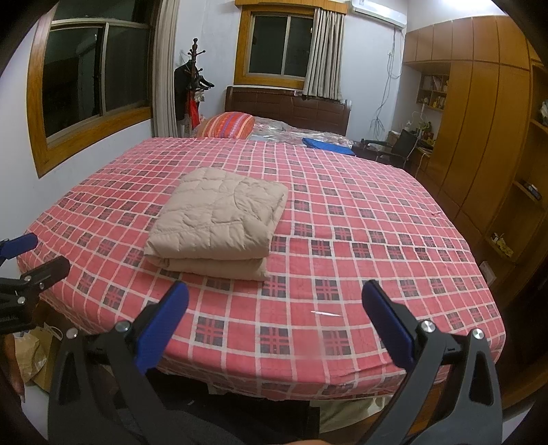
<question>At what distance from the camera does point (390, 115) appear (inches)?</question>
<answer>114.6 in</answer>
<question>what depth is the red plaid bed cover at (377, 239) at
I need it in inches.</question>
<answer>18.4 in</answer>
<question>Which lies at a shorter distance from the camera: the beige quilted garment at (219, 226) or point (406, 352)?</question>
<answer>Point (406, 352)</answer>
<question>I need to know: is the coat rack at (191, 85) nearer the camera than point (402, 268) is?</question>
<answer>No</answer>
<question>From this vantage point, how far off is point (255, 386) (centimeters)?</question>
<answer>23.7 cm</answer>
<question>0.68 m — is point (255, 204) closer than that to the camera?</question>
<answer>Yes</answer>
